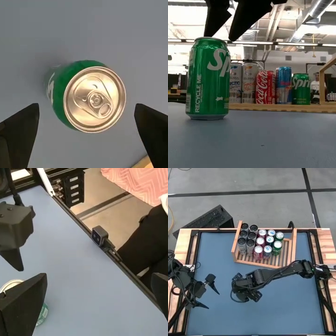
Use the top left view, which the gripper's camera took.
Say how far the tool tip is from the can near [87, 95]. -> 12 mm
